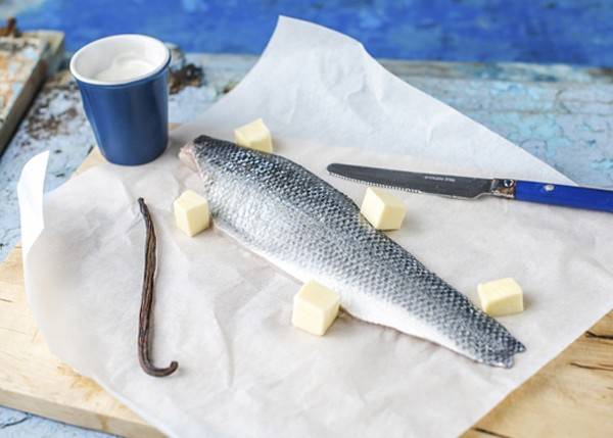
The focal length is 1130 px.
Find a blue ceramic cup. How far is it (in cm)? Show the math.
Location: (126, 95)
Edges: (114, 36), (138, 163)
Span in the image = √((138 − 114)² + (163 − 36)²) = 129 px
Actual span ≈ 9.1 cm
Distance from the camera = focal length × actual span ÷ span in the image = 1130 × 9.1 ÷ 129 = 79.7 cm
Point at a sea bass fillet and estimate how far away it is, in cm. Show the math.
Location: (339, 249)
Edges: (183, 148), (511, 362)
Span in the image = √((511 − 183)² + (362 − 148)²) = 392 px
Actual span ≈ 24.8 cm
Distance from the camera = focal length × actual span ÷ span in the image = 1130 × 24.8 ÷ 392 = 71.5 cm
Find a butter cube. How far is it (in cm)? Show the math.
Location: (315, 308)
Edges: (308, 331), (322, 285)
Span in the image = √((322 − 308)² + (331 − 285)²) = 48 px
Actual span ≈ 2.9 cm
Distance from the camera = focal length × actual span ÷ span in the image = 1130 × 2.9 ÷ 48 = 68.3 cm
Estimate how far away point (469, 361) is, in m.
0.664
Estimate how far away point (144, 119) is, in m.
0.788
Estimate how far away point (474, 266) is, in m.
0.723
